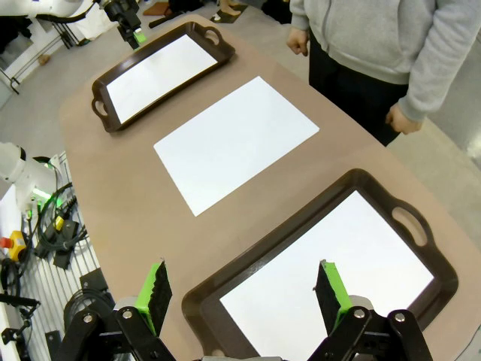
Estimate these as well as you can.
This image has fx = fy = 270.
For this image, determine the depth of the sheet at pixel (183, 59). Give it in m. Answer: Estimated at 0.700 m.
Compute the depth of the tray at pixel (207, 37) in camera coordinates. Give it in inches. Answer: It's 28.7 in away.
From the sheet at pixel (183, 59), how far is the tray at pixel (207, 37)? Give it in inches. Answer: It comes to 4.6 in.
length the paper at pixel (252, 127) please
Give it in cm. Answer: That's around 29.4 cm.
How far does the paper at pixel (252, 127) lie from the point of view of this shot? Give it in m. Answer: I'd say 0.554 m.
